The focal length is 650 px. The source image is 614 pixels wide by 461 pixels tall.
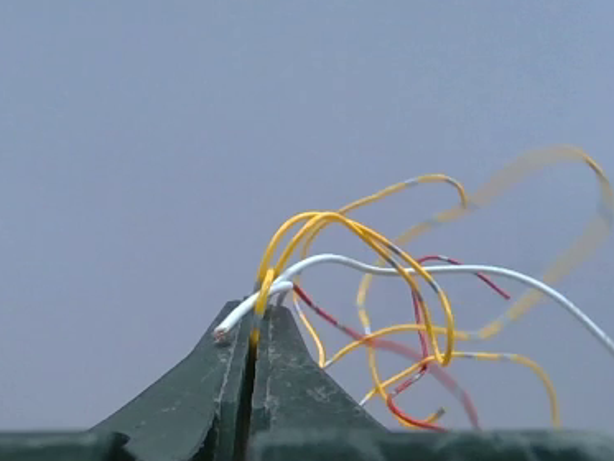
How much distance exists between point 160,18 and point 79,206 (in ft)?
0.442

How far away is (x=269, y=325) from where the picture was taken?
12.5 centimetres

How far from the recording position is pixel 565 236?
415 mm

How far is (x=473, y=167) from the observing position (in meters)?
0.410

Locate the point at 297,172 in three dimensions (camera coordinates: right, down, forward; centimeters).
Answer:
(-0.7, -3.8, 41.7)

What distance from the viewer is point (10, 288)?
44.3 cm

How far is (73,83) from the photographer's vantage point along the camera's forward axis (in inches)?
16.50

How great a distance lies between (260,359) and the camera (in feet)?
0.345

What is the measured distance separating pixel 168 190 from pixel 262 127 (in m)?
0.075

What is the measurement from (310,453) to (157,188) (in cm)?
40.7

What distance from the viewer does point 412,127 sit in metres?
0.408

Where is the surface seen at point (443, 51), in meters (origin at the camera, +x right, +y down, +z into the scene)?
(0.084, -0.110, 0.401)

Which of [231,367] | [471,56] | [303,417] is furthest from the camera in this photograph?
[471,56]

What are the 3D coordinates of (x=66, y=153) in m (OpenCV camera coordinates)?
(-0.161, -0.051, 0.426)

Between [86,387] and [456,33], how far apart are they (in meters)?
0.343

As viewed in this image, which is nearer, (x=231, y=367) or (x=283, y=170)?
(x=231, y=367)

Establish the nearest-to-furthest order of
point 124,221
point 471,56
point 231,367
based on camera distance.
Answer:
point 231,367 < point 471,56 < point 124,221

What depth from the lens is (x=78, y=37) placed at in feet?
1.355

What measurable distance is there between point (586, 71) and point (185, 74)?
0.249 meters

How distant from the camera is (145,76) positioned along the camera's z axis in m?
0.414

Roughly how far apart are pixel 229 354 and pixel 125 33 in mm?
353

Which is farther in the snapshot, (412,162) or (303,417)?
(412,162)

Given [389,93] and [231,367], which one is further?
[389,93]
